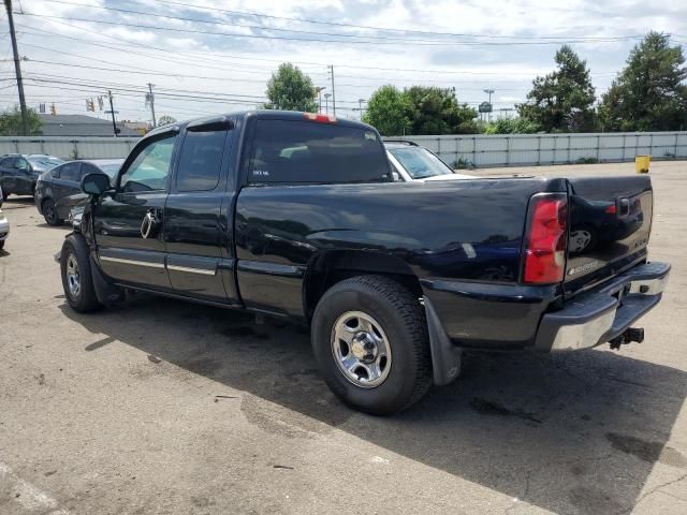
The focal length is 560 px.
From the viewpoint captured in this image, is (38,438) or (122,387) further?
(122,387)

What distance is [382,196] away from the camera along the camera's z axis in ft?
10.2

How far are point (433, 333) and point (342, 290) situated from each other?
62cm

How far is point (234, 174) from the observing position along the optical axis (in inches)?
156

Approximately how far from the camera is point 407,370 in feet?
10.1

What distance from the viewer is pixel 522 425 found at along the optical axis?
3240mm

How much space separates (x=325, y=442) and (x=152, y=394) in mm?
1373

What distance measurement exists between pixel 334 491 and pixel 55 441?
1674 mm

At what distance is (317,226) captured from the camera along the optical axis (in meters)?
3.42

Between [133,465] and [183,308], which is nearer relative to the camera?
[133,465]

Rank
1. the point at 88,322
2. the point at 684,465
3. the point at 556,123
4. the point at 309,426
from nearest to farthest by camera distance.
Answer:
the point at 684,465, the point at 309,426, the point at 88,322, the point at 556,123

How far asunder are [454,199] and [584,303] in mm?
857

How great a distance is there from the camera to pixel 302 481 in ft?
8.93

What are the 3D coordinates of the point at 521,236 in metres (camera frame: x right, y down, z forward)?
(0.84, -0.10, 2.65)

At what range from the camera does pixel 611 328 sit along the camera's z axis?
296 centimetres

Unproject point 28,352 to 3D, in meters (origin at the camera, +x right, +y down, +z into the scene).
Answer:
(-2.63, 0.79, 4.66)

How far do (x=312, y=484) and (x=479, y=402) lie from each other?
1331 millimetres

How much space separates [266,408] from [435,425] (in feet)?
3.46

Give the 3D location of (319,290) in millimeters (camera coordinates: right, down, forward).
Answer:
(-163, 221, 3771)

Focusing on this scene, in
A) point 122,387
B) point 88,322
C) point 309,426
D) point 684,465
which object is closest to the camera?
point 684,465

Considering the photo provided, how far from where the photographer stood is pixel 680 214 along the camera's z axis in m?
12.0

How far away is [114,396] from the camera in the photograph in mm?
3744

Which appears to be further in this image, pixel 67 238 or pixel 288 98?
pixel 288 98
